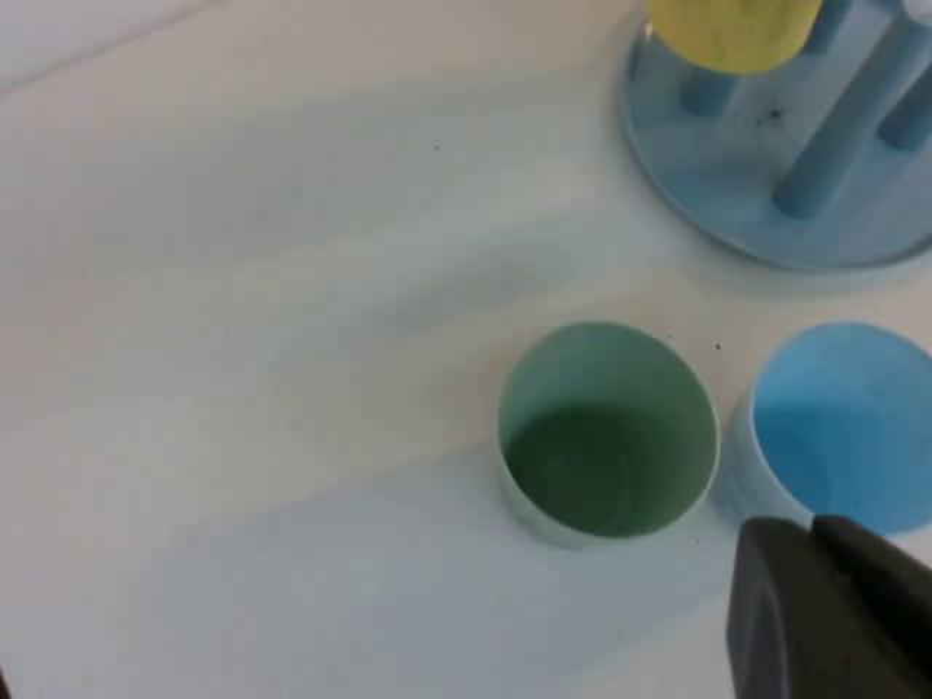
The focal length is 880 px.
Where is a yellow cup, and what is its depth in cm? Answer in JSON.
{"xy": [720, 35], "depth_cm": 36.8}
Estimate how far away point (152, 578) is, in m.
0.363
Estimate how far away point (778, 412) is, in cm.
36.8
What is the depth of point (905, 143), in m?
0.440
